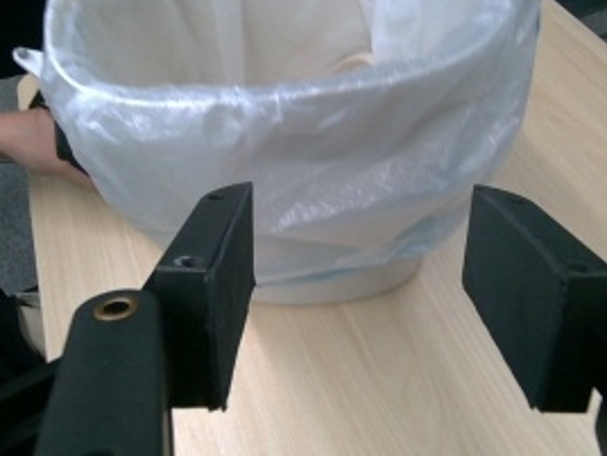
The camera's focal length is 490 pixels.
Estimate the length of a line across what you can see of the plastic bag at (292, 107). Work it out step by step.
Actual span: about 20.0 cm
Opposite edges: (50, 107), (524, 107)
Apparent span = 524 - 50 = 474 px
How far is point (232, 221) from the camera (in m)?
0.087
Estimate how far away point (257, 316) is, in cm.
38.2
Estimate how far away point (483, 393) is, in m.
0.340
